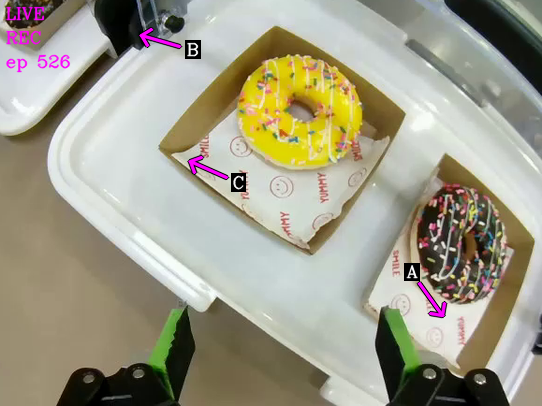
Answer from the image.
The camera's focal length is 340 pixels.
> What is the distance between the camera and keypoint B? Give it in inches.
9.2
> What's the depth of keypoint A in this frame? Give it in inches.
9.8
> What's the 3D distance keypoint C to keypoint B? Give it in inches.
4.5
